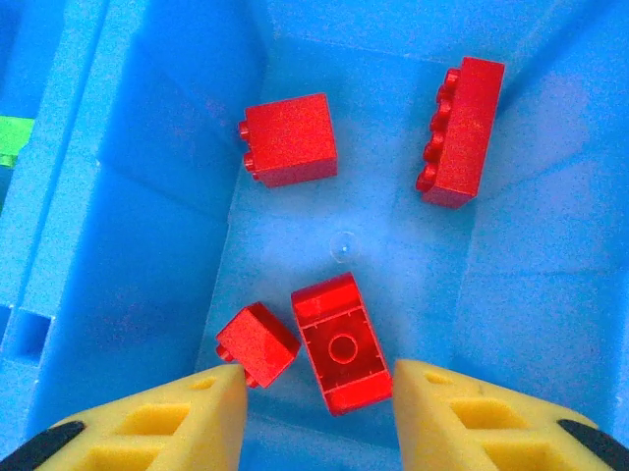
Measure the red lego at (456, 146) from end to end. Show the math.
True size ≈ 6.9 cm
Edges: (443, 205), (476, 59)
Apparent size = √((476 - 443)² + (205 - 59)²) = 150 px
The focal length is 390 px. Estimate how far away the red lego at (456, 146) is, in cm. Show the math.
Distance from the camera = focal length × true size / apparent size = 390 × 6.9 / 150 = 17.9 cm
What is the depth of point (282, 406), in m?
0.194
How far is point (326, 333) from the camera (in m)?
0.176
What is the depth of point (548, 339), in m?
0.113
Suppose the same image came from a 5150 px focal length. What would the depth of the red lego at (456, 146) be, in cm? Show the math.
Distance from the camera = focal length × true size / apparent size = 5150 × 6.9 / 150 = 236.9 cm
